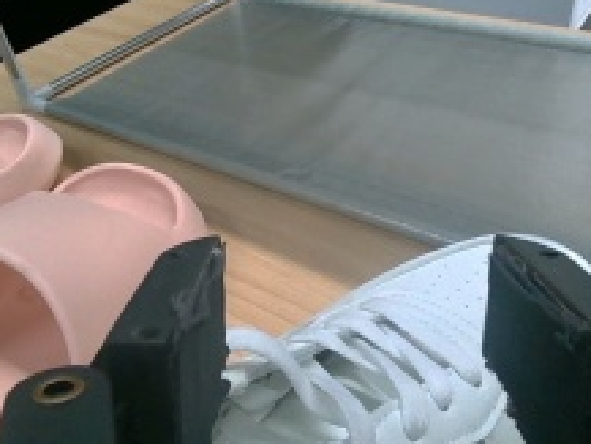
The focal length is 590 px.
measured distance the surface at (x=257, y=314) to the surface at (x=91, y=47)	39.5 cm
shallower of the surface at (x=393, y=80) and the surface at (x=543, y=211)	the surface at (x=543, y=211)
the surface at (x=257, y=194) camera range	36.5 cm
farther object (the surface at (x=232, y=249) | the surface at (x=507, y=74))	the surface at (x=507, y=74)
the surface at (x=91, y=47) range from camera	57.4 cm
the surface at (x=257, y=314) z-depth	29.1 cm
